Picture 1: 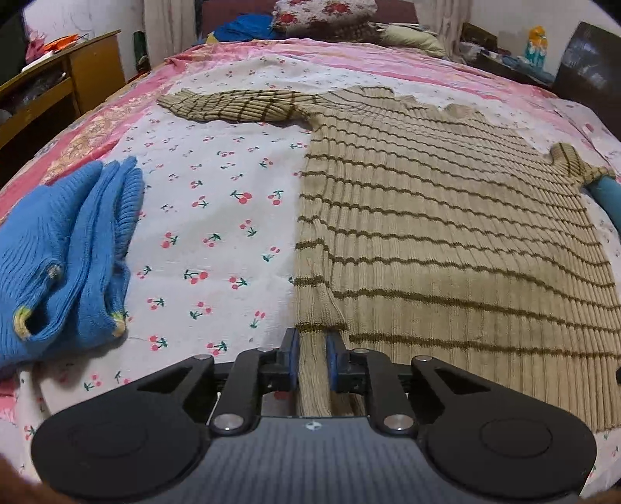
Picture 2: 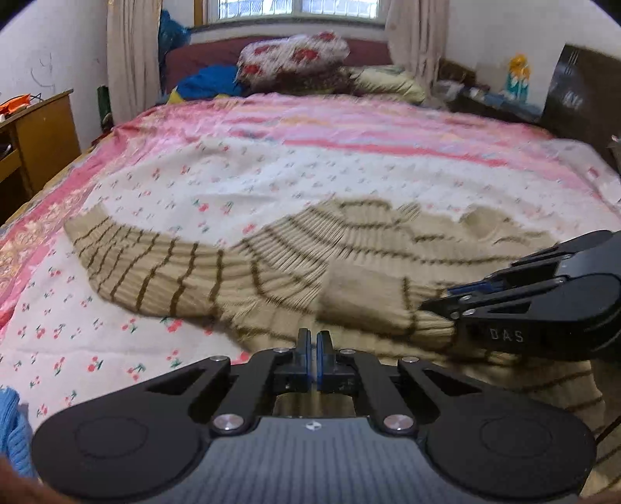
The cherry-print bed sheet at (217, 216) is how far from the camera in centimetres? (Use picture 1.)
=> 21.8 centimeters
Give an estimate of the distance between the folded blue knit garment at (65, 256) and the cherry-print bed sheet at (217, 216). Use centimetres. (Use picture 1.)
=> 12.8 centimeters
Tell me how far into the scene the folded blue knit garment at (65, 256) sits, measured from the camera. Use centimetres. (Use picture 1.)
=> 15.6 centimeters
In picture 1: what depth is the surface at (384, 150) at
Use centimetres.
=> 26.5 centimeters
